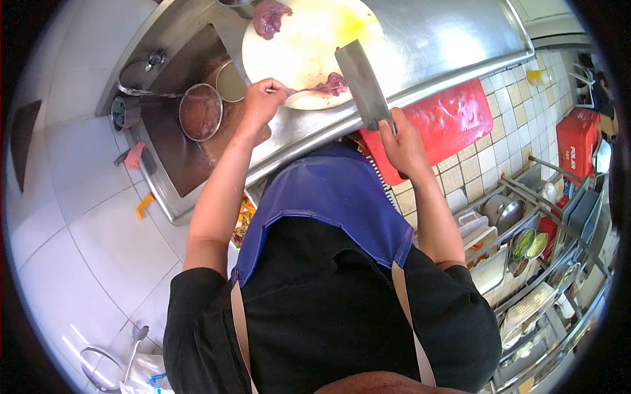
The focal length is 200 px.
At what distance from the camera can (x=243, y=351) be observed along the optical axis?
128 millimetres

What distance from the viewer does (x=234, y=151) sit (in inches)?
13.88

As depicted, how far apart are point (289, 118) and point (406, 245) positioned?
50.2 centimetres

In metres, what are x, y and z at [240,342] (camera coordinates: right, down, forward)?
(-0.069, 0.143, 0.135)

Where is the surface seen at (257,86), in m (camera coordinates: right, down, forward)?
(-0.117, -0.200, 0.361)

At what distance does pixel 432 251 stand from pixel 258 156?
0.523 meters

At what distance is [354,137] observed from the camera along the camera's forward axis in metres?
0.873

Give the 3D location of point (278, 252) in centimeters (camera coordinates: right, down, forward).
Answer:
(-4.5, 7.9, 23.3)

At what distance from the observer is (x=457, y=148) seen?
758mm

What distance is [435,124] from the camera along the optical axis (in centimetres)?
73.7

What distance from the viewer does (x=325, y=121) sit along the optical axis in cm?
56.3

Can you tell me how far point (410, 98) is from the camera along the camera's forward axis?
0.464 metres

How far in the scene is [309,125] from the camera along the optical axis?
57.9cm

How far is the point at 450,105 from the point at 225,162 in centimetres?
88.8

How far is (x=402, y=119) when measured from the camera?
340 mm
